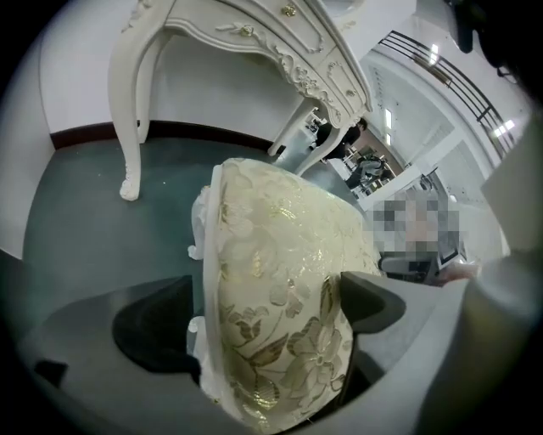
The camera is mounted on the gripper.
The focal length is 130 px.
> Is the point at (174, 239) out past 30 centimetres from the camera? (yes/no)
Yes
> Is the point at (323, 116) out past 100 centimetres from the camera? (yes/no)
No
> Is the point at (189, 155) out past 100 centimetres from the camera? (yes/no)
No
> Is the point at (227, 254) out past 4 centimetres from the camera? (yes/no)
Yes
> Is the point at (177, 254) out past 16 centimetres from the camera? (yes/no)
Yes
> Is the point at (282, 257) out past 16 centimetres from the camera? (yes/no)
No
